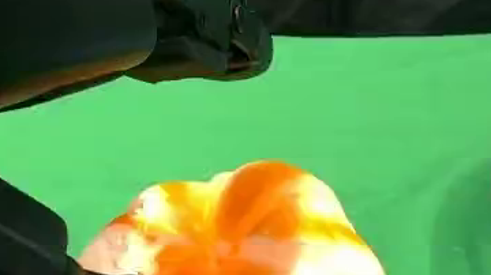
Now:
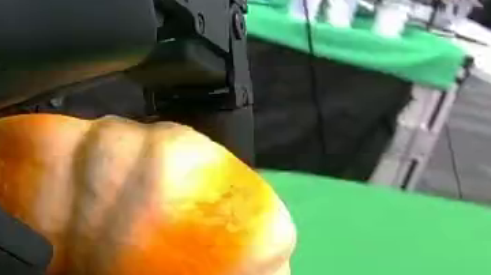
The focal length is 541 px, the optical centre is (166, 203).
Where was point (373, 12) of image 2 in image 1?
out of view
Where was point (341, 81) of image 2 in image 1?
out of view
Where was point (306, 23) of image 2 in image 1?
out of view
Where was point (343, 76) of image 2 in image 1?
out of view
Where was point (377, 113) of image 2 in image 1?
out of view
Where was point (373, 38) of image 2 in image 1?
out of view
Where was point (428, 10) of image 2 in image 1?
out of view
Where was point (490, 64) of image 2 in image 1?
out of view
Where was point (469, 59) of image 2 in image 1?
out of view
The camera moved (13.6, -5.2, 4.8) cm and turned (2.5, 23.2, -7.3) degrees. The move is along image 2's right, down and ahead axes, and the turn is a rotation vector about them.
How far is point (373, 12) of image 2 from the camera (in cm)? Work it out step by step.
Same point in image 1: out of view, so can't triangulate
Depth by eye ≈ 92.3 cm
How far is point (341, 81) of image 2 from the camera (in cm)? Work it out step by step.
Same point in image 1: out of view, so can't triangulate
Depth by eye ≈ 89.5 cm
